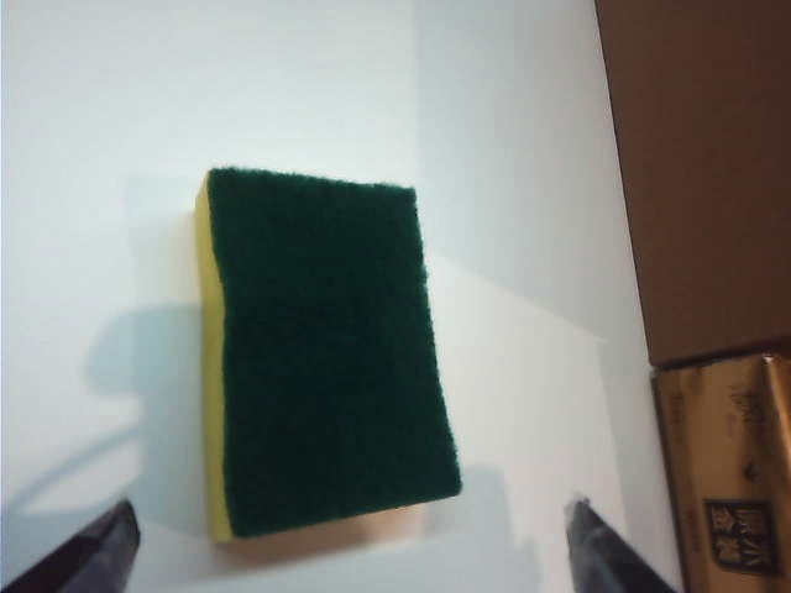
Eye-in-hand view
end effector to the brown box at pixel 698,68 axial: 8.5 inches.
the sponge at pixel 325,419 L/R of the gripper: Left.
the brown box at pixel 698,68 left or right of hand: Right.
wrist frame vert delta from the gripper axis to the brown box at pixel 698,68: Up by 1.8 inches.
tool tip to the sponge along axis: 2.2 inches.
